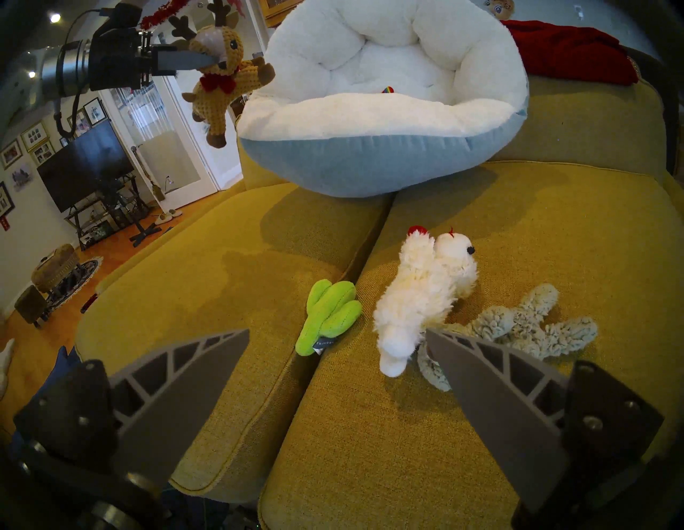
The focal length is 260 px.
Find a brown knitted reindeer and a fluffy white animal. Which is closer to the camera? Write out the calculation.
Brown knitted reindeer: pixel (226, 80), depth ≈ 33.4 cm
Fluffy white animal: pixel (438, 269), depth ≈ 24.1 cm
Depths: 24.1 < 33.4
Closer: fluffy white animal
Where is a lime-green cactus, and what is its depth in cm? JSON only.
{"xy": [333, 310], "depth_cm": 30.9}
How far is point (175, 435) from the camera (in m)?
0.064
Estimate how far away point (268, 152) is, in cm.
39.9
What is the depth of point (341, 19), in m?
0.418
